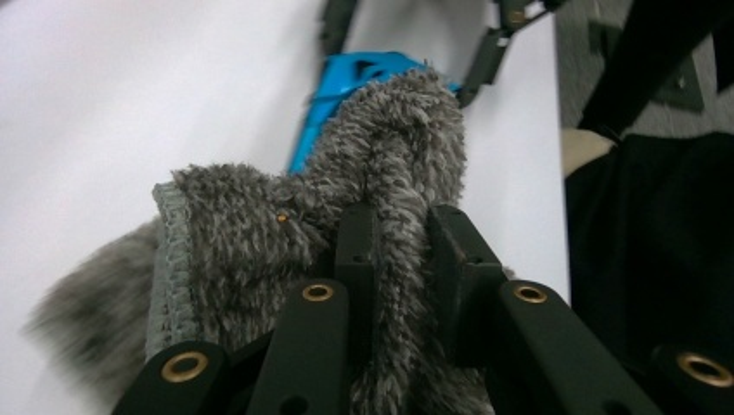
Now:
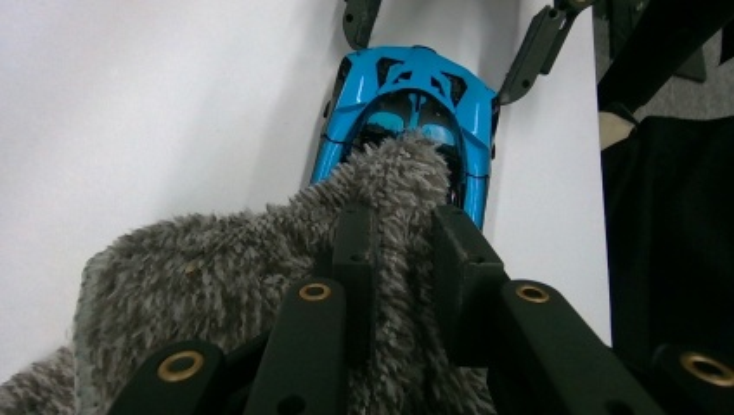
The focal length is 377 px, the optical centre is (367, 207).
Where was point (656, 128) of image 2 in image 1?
[633, 143]
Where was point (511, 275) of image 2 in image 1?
hidden
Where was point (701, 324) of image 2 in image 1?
[671, 315]
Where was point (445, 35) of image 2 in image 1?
[417, 52]
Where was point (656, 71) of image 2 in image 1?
[637, 95]
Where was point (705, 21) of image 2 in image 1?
[673, 47]
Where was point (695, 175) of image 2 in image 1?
[666, 181]
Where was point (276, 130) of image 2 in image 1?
[262, 130]
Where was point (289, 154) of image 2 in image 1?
[273, 151]
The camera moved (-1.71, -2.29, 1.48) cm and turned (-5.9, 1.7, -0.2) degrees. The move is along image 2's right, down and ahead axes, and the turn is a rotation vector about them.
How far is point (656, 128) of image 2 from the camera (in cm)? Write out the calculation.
Match in image 1: (633, 143)
Lens distortion: small
With the camera's turn undone = (633, 143) rotated by (5.9, -1.7, 0.2) degrees = (623, 105)
Disparity in x = 623 − 656 = -33 px
Pixels from centre = 623 − 367 = 256 px
Depth = (focal length × move right − pixels from centre × move ahead) / disparity = (377 × (-1.71) − 256 × 1.48) / (-33) = (-644.67 − 378.88) / (-33) = -1023.55 / (-33) = 31.0 cm
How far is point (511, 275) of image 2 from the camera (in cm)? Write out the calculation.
Match in image 1: hidden, so can't triangulate
Depth by eye ≈ 15.1 cm
